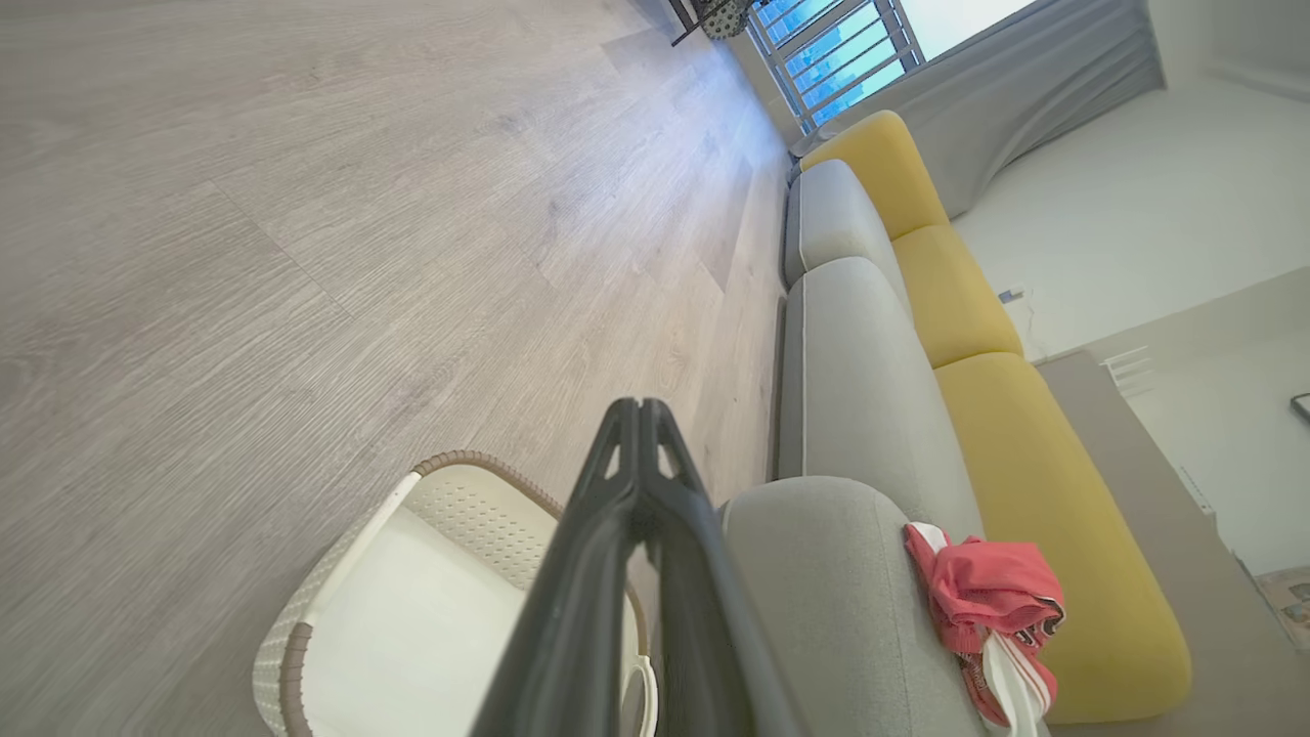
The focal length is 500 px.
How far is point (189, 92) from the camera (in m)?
0.495
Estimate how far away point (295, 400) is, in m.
0.470
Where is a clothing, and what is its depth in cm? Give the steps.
Location: (984, 604)
Edges: (941, 641), (1063, 598)
Size in pixels = sqrt((1063 - 941)^2 + (641 - 598)^2) = 129 px
Real size: about 14.0 cm
Depth = focal length * real size / size in pixels = 500 * 14.0 / 129 = 54.3 cm
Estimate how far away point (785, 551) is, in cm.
65.8
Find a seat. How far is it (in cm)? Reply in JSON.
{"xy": [840, 604], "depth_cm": 56.3}
